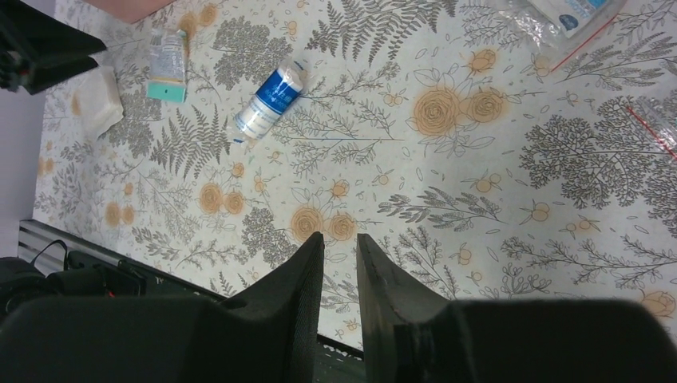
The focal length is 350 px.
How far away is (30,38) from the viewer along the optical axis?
35.1 centimetres

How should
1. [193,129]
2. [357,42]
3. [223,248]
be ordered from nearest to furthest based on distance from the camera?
[357,42], [223,248], [193,129]

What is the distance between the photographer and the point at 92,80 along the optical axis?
545mm

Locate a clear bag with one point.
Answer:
(559, 16)

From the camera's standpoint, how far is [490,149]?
28.7cm

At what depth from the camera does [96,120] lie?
53.4 cm

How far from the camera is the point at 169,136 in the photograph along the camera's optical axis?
0.474 m

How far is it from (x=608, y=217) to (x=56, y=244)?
2.590 ft

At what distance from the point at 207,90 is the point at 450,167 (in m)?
0.323

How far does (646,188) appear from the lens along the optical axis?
24.0 cm

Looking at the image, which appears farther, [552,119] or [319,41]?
[319,41]

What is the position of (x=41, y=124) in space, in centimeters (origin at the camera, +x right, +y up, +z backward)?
(-58.4, 13.9, -66.3)

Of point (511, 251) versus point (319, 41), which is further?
point (319, 41)

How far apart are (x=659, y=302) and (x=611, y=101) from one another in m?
0.144

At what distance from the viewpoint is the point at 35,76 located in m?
0.391

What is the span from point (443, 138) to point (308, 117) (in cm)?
14.6

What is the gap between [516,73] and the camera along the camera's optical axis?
0.279 m

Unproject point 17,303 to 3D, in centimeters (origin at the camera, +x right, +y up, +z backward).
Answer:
(-38.8, -12.9, -40.9)
